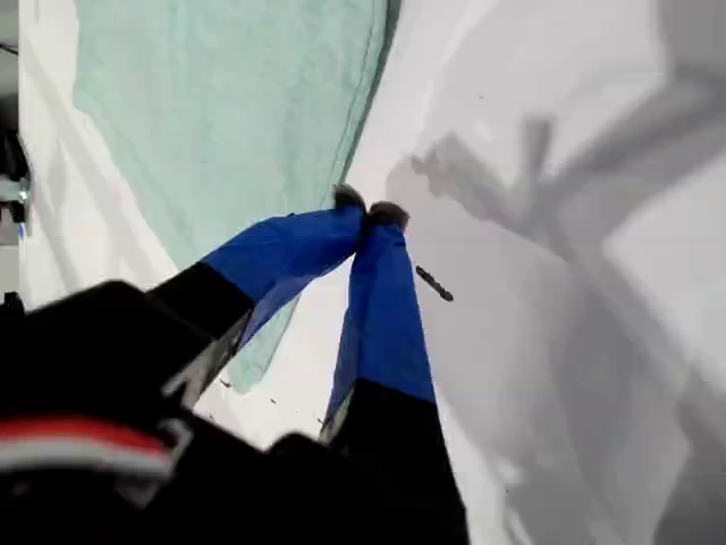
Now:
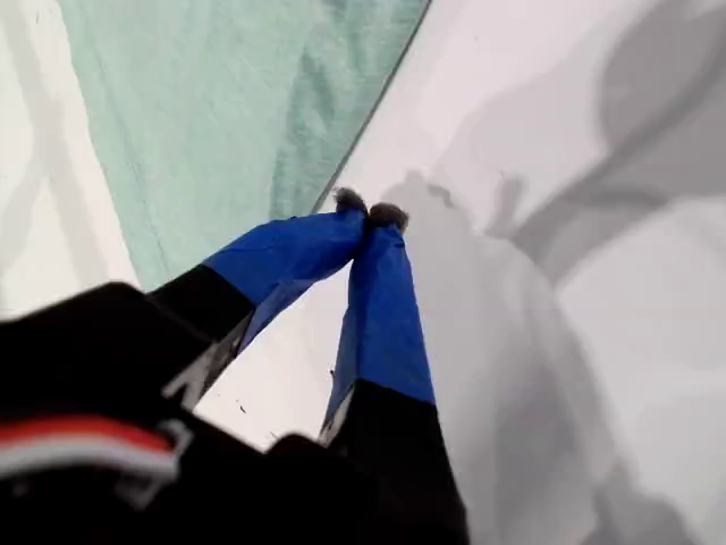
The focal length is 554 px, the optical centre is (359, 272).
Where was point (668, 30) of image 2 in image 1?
out of view
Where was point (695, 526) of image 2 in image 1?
out of view
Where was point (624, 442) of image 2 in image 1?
[690, 336]
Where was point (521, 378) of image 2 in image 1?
[558, 303]
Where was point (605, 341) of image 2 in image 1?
[631, 228]
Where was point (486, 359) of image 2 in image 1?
[517, 295]
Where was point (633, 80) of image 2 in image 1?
out of view
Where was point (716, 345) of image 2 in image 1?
out of view
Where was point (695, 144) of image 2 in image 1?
out of view
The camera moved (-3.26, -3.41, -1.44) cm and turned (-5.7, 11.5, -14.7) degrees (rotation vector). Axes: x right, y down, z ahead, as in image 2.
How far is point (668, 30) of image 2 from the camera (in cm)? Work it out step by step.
In image 1: out of view, so can't triangulate
Estimated depth ≈ 16.3 cm
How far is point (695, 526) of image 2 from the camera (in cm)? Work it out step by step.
In image 1: out of view, so can't triangulate
Estimated depth ≈ 16.3 cm
